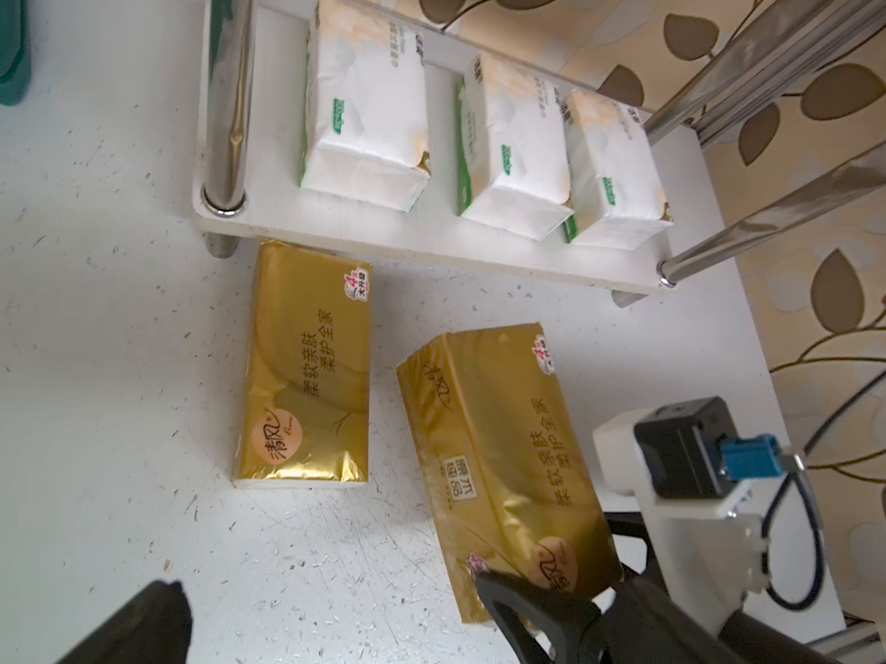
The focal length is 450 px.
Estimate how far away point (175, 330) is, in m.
0.339
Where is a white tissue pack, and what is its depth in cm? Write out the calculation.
Position in the image: (365, 161)
Edge pixels: (306, 99), (425, 106)
Size in the image = √((425 − 306)² + (106 − 99)²) = 119 px
Real size ≈ 8.9 cm
Depth = focal length × real size ÷ size in the image = 450 × 8.9 ÷ 119 = 33.7 cm
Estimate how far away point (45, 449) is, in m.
0.289
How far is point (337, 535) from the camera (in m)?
0.344
